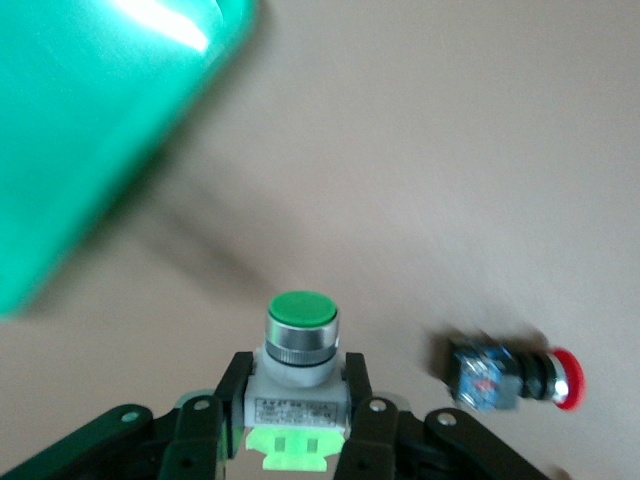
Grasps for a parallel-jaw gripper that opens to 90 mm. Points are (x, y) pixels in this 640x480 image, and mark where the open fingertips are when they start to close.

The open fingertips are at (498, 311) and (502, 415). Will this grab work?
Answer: Yes

